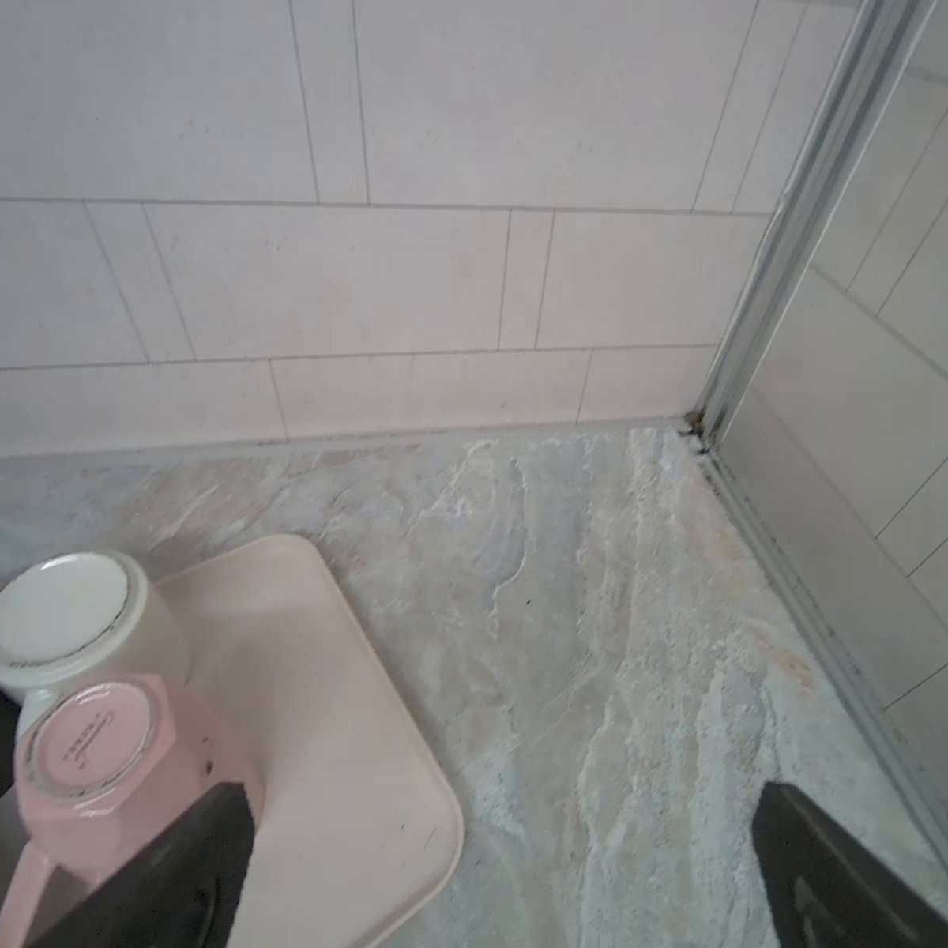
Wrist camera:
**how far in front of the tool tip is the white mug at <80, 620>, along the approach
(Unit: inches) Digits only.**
6.8

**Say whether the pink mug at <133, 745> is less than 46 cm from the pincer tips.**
Yes.

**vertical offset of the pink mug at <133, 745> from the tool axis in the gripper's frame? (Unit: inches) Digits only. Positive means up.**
-3.7

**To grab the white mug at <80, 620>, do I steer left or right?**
left

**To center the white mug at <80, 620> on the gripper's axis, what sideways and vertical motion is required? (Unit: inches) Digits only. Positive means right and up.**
[-8.8, -3.6]

